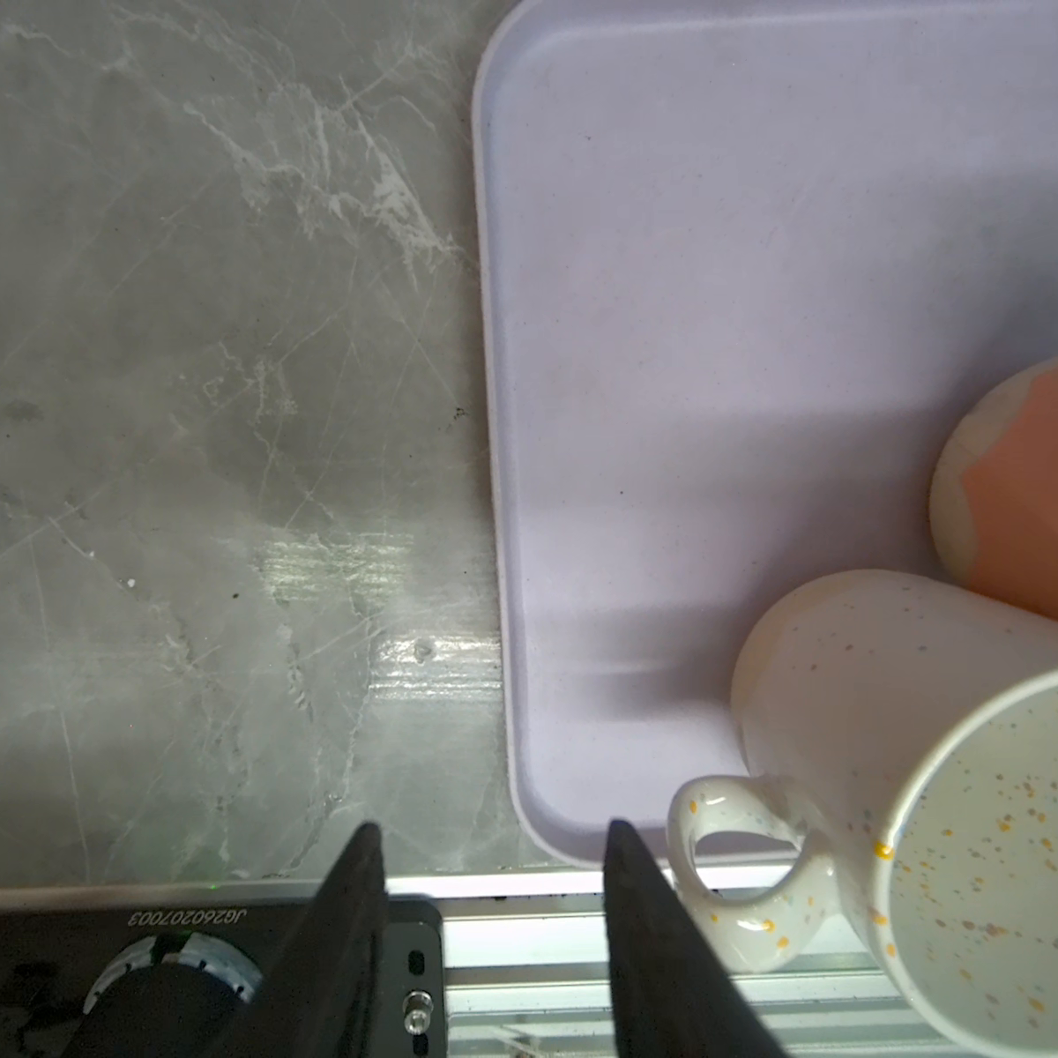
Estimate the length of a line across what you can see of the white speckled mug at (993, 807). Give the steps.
Physical size: about 8.6 cm
Edges: (921, 1016), (1057, 624)
Apparent size = sqrt((1057 - 921)^2 + (1016 - 624)^2) = 415 px
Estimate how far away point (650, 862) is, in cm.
8.2
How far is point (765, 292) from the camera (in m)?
0.196
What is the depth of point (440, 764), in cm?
22.3
